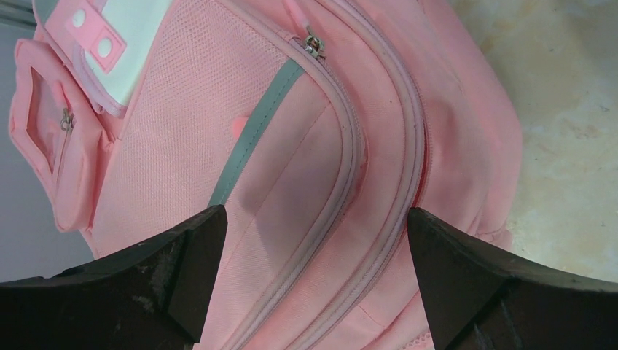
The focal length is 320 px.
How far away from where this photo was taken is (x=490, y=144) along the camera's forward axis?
0.530ft

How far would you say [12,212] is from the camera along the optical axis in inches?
15.84

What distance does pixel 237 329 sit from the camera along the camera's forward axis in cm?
17.5

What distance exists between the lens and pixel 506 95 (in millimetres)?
206

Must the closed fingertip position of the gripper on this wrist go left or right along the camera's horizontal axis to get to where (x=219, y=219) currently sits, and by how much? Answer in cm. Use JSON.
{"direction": "left", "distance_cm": 4.2}

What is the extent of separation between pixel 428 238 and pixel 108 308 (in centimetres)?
10.2

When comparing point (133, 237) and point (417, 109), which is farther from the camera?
point (133, 237)

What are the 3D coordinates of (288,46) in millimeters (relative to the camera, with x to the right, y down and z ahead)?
(-11, -57, 138)

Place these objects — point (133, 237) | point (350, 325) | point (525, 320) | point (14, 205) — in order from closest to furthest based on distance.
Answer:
point (525, 320) → point (350, 325) → point (133, 237) → point (14, 205)

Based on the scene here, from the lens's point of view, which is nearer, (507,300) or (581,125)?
(507,300)

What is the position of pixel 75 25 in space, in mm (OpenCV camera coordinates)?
(-165, -104, 215)

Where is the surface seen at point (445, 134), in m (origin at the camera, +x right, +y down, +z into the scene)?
(0.063, -0.020, 0.152)

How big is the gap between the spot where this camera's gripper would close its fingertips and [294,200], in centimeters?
1.2

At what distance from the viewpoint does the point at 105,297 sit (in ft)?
0.21

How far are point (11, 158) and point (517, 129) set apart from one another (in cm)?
58.8

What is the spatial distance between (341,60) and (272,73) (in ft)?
0.11

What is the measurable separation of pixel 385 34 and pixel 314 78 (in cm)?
4.8

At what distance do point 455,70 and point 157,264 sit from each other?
0.17 meters

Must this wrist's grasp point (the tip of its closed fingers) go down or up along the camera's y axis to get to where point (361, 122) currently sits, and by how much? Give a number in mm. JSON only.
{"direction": "up", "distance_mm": 43}

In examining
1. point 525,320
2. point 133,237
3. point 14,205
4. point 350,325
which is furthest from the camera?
point 14,205

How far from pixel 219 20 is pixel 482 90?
0.15 metres

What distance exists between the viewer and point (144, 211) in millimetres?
211

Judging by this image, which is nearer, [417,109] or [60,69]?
[417,109]

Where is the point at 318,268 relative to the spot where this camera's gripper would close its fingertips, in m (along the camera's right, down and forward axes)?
(0.002, 0.029, 0.014)

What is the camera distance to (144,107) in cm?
19.0

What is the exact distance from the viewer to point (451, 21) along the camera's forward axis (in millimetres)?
202

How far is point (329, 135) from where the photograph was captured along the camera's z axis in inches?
5.37
